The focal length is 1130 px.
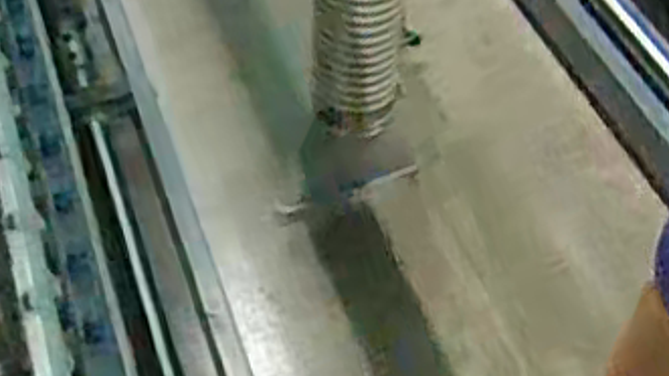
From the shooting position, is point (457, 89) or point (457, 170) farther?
point (457, 89)

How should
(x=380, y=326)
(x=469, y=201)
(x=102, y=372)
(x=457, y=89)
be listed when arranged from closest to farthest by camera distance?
(x=102, y=372) < (x=380, y=326) < (x=469, y=201) < (x=457, y=89)

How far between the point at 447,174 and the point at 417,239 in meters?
0.129

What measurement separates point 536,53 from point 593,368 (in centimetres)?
54.8

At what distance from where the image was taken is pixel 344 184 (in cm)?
160.8

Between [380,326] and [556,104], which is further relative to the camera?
[556,104]

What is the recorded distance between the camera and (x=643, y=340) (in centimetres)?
39.3

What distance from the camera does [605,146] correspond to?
1782 mm

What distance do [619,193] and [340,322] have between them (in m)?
0.492

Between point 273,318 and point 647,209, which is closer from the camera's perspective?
point 273,318

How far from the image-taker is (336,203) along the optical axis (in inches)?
62.98

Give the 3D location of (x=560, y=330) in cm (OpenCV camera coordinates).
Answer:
(30.7, 19.3, 153.6)

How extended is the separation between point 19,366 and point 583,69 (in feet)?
4.479

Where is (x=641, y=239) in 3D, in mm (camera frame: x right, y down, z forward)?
(453, 76, 1668)

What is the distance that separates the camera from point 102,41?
1.899m

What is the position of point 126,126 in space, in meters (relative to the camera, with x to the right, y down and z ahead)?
(-0.322, -0.095, 1.754)

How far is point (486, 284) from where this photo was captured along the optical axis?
157.9 cm

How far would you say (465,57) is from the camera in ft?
6.370

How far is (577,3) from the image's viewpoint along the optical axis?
6.051 feet

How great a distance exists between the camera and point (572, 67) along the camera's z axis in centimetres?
185.2

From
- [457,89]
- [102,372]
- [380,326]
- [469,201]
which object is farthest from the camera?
[457,89]

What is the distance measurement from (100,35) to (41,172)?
3.310ft

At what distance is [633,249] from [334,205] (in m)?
0.444
